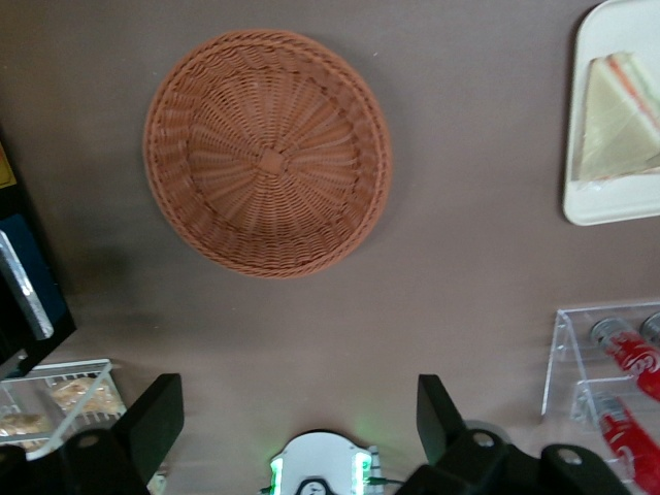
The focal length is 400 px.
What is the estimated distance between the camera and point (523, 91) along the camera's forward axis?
0.481 meters

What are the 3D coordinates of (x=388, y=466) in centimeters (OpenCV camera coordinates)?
(10.7, 41.3, 77.0)

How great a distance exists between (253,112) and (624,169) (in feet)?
1.569

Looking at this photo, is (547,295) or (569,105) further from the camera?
(547,295)

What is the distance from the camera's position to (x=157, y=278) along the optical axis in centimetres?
60.3

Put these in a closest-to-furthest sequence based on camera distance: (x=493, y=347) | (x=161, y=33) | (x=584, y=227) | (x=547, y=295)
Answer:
(x=161, y=33) → (x=584, y=227) → (x=547, y=295) → (x=493, y=347)

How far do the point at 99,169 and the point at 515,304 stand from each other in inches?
24.64

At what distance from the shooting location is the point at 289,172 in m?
0.515

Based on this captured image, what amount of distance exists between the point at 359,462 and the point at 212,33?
27.46 inches

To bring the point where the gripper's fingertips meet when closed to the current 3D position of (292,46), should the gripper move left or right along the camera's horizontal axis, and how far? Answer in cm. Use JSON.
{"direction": "left", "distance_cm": 3.0}

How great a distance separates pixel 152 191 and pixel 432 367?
50.2cm

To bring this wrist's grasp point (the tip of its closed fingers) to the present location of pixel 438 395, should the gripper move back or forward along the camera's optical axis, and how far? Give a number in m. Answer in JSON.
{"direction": "back", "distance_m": 0.035}

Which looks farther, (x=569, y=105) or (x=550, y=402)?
(x=550, y=402)

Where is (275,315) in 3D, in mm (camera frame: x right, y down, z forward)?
(-89, 97, 627)

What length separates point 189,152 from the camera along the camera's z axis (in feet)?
1.672

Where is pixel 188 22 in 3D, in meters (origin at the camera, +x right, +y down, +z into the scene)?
(-0.167, -0.266, 0.458)

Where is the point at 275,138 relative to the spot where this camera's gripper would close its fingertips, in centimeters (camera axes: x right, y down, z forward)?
(-5.8, -19.4, 33.2)

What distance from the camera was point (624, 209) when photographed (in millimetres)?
536

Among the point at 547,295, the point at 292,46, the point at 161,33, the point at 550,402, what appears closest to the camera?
the point at 292,46

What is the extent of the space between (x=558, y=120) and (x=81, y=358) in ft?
2.629

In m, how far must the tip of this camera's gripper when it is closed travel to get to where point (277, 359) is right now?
0.522

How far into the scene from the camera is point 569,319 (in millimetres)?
614

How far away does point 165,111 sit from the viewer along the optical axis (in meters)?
0.460

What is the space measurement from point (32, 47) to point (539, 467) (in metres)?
0.628

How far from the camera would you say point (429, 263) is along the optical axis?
58.2cm

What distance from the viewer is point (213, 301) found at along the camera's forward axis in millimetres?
618
